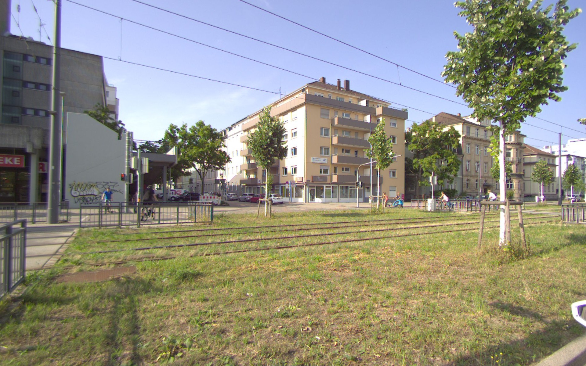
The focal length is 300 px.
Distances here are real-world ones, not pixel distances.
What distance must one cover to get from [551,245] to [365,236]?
4.69 metres

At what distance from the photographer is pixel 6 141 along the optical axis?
24374 mm

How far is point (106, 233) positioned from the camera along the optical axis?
9679mm

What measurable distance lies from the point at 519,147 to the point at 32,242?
317 feet

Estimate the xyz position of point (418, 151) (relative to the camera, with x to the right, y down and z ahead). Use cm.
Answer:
(2391, -628, 5820)

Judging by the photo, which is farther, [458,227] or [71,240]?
[458,227]

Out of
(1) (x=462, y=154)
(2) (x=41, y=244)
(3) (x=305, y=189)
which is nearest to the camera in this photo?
(2) (x=41, y=244)

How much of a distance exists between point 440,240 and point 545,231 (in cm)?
460

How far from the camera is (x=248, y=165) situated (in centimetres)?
5723

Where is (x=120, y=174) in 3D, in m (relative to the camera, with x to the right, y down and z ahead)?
(-13.95, -0.86, 24.02)

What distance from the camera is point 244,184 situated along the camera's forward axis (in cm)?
6345

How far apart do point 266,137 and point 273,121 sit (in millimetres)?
1228

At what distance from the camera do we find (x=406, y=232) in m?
10.6

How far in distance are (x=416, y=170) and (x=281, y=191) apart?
90.8 ft

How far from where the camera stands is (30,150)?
1008 inches

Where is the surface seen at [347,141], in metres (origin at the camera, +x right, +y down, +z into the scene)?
(7.86, -6.45, 45.64)

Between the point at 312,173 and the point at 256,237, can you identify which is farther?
the point at 312,173

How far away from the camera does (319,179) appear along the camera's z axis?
147ft

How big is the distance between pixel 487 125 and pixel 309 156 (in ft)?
121

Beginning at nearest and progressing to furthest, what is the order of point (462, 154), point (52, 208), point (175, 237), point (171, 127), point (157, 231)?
1. point (175, 237)
2. point (157, 231)
3. point (52, 208)
4. point (171, 127)
5. point (462, 154)

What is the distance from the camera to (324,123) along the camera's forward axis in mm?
45438

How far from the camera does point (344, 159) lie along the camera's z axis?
149 ft

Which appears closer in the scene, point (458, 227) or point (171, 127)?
point (458, 227)
